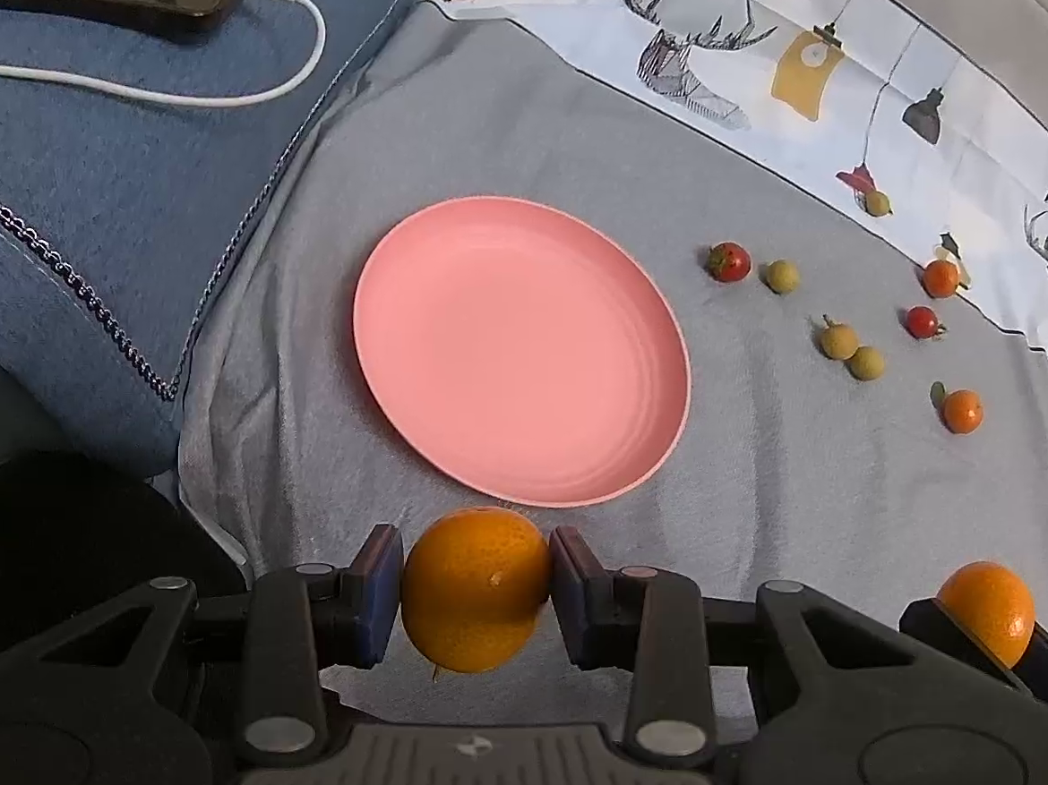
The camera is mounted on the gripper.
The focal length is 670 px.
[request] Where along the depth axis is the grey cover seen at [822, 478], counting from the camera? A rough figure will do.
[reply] 41cm
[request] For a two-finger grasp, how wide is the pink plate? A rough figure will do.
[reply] 20cm
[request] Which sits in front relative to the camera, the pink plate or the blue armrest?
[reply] the blue armrest
